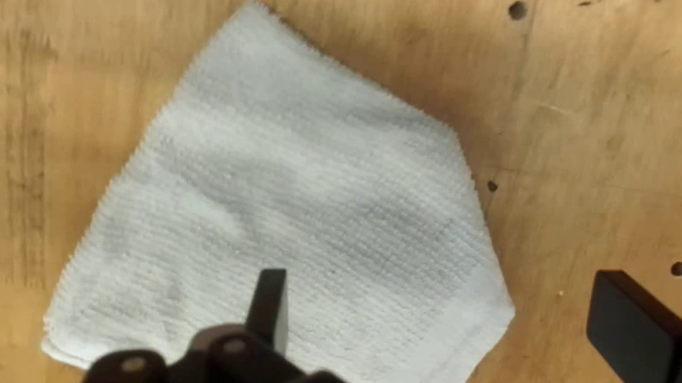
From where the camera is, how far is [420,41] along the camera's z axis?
0.949ft

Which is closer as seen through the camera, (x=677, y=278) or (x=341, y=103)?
(x=341, y=103)

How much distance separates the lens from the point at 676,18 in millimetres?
293

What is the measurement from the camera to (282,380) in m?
0.100

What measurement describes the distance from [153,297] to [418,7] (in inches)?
7.87

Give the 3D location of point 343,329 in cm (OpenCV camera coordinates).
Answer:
(0.1, 7.4, 30.1)

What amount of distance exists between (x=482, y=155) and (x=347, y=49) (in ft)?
0.297

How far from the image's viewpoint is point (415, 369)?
0.314 meters

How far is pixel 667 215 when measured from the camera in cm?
31.7

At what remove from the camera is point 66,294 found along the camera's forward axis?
0.287m

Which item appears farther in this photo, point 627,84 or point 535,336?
point 535,336

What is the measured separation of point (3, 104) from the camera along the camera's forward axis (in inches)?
11.19

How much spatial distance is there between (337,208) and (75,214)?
0.458 ft

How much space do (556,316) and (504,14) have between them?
17.1cm

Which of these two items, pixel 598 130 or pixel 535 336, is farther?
pixel 535 336

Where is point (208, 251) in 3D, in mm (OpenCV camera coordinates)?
(-68, 31, 289)

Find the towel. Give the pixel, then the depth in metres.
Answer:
[301,184], 0.287 metres

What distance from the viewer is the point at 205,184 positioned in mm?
282
